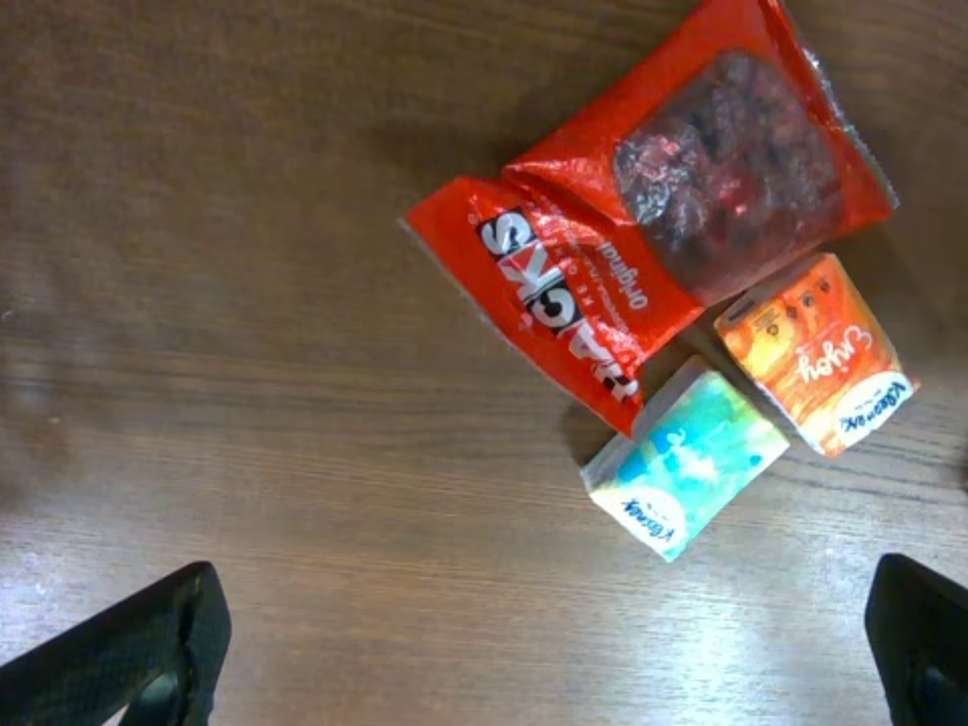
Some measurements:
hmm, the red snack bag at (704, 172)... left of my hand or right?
right

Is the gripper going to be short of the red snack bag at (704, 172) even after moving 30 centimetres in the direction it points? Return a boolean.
false

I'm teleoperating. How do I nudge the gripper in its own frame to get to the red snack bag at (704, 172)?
5.5 centimetres right, 3.1 centimetres up and 16.8 centimetres forward

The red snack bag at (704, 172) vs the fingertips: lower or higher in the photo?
higher

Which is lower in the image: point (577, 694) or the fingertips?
point (577, 694)

